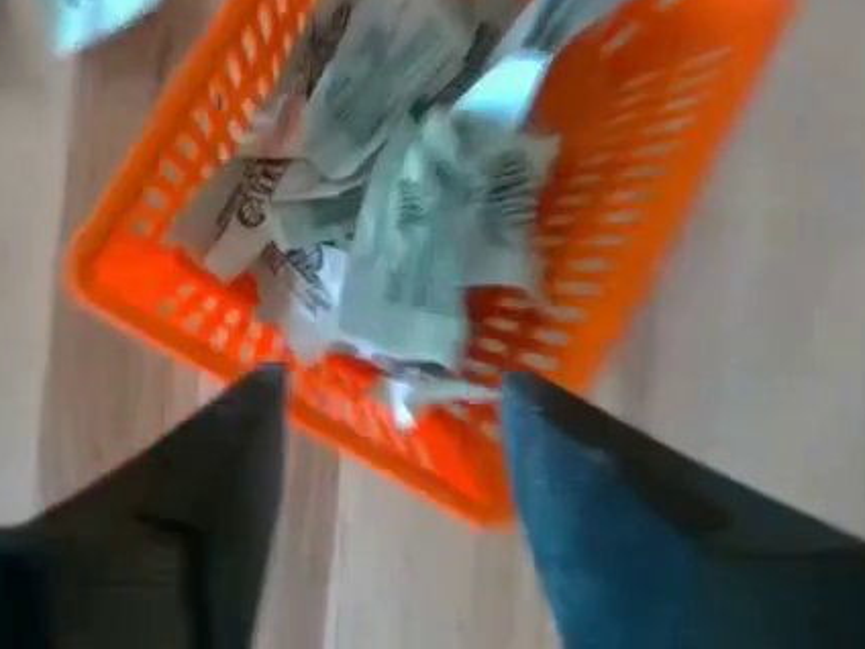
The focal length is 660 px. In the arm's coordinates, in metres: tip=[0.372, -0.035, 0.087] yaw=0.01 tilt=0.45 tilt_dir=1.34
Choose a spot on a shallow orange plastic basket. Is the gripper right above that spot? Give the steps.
Shallow orange plastic basket: pixel (653, 78)
Where the gripper would land: (369, 387)
Error right in the image ≈ 0.087 m
Error up in the image ≈ 0.086 m
Image right, in the arm's axes = (cos(yaw), sin(yaw)) = (cos(0.01), sin(0.01)) = (1.000, 0.010)
Image up, in the arm's axes = (-sin(yaw), cos(yaw)) = (-0.010, 1.000)
Move = error right · image right + error up · image up = 0.087 · (1.000, 0.010) + 0.086 · (-0.010, 1.000) = (0.086, 0.087) m
Target = tip + move = (0.372, -0.035) + (0.086, 0.087) = (0.458, 0.052) m
Distance to move = √(0.086² + 0.087²) = 0.122 m
Lined up (within 0.02 m)? 0.122 ≥ 0.02, so no
